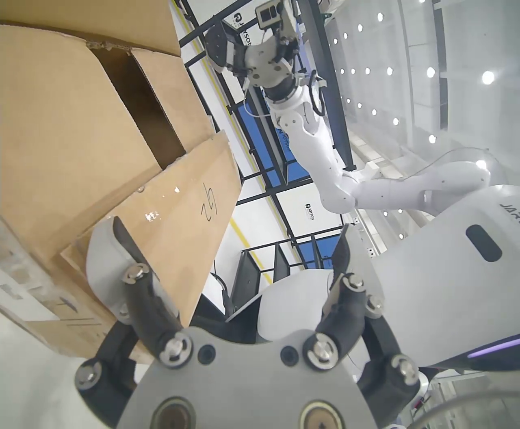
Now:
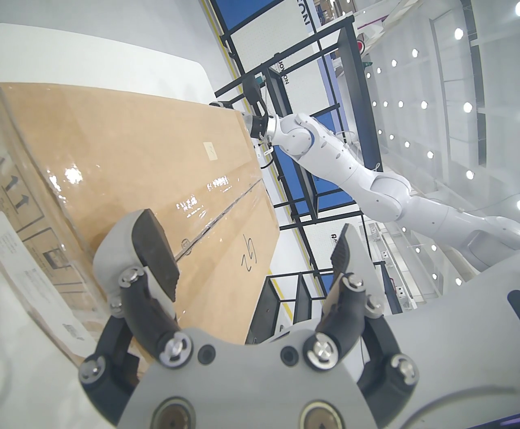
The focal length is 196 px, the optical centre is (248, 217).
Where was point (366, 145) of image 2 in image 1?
[330, 105]
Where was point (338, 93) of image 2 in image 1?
[305, 59]
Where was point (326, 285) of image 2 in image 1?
[304, 253]
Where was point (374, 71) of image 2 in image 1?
[341, 36]
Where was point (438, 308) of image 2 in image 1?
[398, 250]
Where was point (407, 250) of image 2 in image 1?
[376, 215]
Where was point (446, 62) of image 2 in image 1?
[410, 26]
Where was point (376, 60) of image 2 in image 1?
[343, 24]
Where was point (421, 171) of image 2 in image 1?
[388, 138]
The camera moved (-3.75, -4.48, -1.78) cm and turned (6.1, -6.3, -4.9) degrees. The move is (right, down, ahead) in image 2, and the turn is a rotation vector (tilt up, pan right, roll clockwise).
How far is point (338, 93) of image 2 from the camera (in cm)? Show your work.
Match in image 1: (305, 59)
Lens distortion: too large to triangulate
Estimated depth ≈ 236.7 cm
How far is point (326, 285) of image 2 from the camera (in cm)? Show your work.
Match in image 1: (304, 253)
Lens distortion: small
Without the rotation = (304, 253) rotated by (-6.1, 6.3, 4.9) degrees = (326, 283)
Parallax in y = 283 - 285 = -2 px, too small to triangulate
Estimated depth ≈ 352.1 cm
